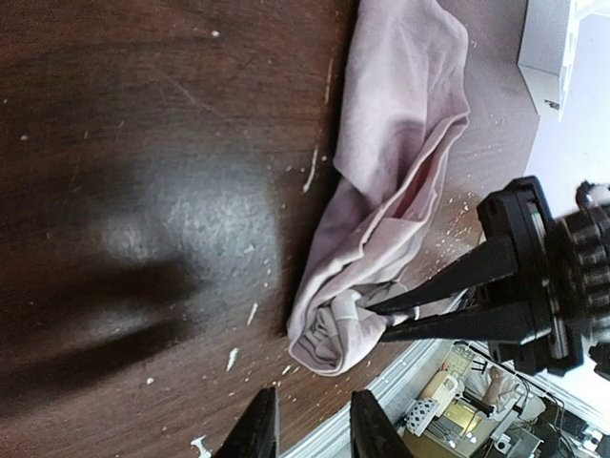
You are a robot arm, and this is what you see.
Seen from the wrist camera, the pink fabric @ (405, 105) is offset from the fingertips by 3 cm to the right.
Ignoring sideways offset, the pink fabric @ (405, 105) is ahead of the fingertips along the gripper's axis by 7 cm.
